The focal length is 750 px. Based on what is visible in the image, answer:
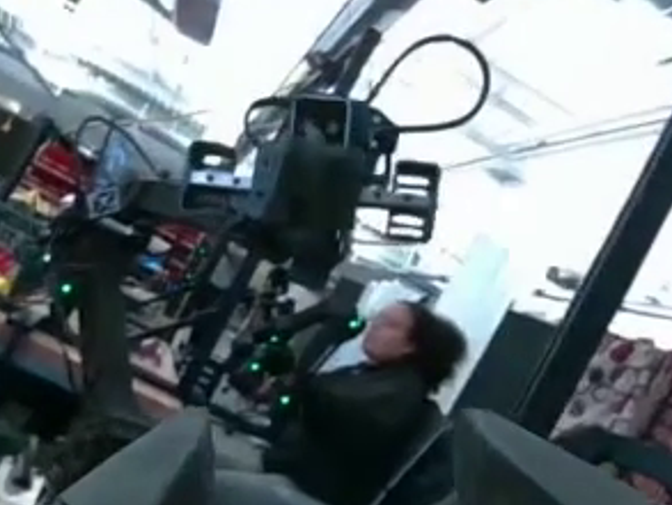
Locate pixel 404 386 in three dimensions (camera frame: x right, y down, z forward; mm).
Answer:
(203, 407, 2239)

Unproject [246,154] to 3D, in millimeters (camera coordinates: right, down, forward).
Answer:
(-67, -71, 552)

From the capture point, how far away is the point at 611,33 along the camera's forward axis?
3630 mm

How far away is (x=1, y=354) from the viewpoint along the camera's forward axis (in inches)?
60.86

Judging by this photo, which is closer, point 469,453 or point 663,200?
point 469,453

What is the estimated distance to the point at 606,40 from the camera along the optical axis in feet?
12.105

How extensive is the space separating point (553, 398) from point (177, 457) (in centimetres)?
71.7

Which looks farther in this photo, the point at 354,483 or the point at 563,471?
the point at 354,483

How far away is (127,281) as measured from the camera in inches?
32.00

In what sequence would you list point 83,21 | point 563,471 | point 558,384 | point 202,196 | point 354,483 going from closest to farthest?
point 563,471, point 202,196, point 558,384, point 354,483, point 83,21

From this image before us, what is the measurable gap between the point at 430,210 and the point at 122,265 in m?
0.386

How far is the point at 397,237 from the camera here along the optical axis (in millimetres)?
543

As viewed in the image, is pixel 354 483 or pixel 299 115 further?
pixel 354 483

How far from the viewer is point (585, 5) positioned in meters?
3.549

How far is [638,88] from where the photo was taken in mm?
3868

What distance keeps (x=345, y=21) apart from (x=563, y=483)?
321.9cm

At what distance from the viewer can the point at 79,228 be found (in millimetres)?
778

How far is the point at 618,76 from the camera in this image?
3.890 m

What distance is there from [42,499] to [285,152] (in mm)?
511

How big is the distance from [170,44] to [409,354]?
12.388 feet

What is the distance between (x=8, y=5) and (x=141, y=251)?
5079 mm

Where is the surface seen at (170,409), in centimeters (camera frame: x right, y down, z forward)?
(-37.8, 35.8, 164.8)

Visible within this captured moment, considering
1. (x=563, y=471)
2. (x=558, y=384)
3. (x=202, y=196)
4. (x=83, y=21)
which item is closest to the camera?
(x=563, y=471)
